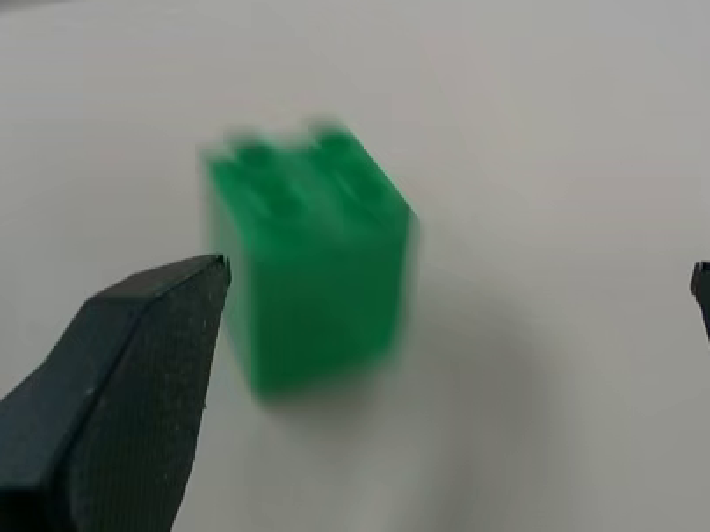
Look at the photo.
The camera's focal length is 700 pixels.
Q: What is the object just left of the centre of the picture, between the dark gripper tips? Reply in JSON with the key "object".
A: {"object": "toy building block"}
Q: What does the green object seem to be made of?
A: Plastic
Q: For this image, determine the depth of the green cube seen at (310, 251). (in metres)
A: 0.127 metres.
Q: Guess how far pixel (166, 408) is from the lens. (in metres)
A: 0.078 metres.
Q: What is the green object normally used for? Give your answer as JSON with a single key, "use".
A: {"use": "joining with others like it to build things in play"}
